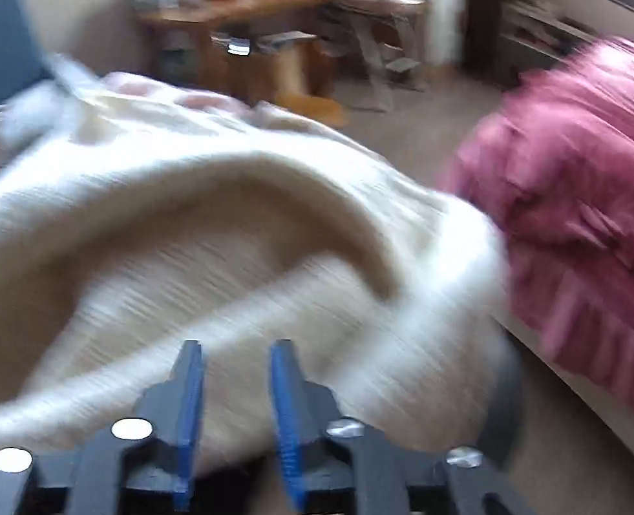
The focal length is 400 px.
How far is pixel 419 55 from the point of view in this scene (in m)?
1.62

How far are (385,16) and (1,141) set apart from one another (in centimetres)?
138.5

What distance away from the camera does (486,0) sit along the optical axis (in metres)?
1.68

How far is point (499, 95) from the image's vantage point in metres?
1.73

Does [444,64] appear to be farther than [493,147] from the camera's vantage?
Yes

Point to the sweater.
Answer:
(208, 238)

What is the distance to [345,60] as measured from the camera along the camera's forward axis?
5.262 feet

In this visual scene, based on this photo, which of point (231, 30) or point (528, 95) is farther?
point (231, 30)

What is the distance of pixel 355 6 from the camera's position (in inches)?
49.36

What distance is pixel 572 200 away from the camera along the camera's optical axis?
0.49 meters

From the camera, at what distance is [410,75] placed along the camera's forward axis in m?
1.65

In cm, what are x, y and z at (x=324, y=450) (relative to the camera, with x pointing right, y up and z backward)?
(0.3, -3.9, -7.4)

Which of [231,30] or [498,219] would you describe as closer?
[498,219]

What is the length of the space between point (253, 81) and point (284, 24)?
33.3 centimetres

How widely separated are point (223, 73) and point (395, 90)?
92.0 cm

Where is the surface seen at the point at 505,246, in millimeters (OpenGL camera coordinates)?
(315, 16, -605)

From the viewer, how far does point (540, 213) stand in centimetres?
53.0

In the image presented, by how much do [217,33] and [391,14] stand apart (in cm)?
69.9
